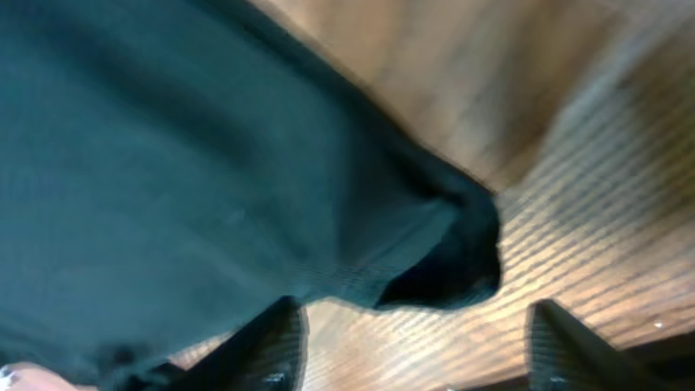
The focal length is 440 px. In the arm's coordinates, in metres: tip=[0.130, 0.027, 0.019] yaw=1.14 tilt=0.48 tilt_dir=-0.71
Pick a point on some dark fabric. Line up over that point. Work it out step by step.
Dark fabric: at (208, 186)
Going straight down, the gripper lands at: (429, 221)
Error right in the picture ~ -0.061 m
Error up in the picture ~ -0.003 m
Picture right, in the arm's axes = (cos(yaw), sin(yaw)) = (cos(1.14), sin(1.14)) = (0.418, 0.909)
Picture up, in the arm's axes = (-sin(yaw), cos(yaw)) = (-0.909, 0.418)
Move = error right * picture right + error up * picture up = -0.061 * (0.418, 0.909) + (-0.003) * (-0.909, 0.418) = (-0.023, -0.057) m
Goal = tip + move = (0.130, 0.027) + (-0.023, -0.057) = (0.107, -0.030) m
Length of the move = sqrt((-0.023)**2 + (-0.057)**2) = 0.061 m
Lined up to begin with (within 0.02 m)? 0.061 >= 0.02, so no
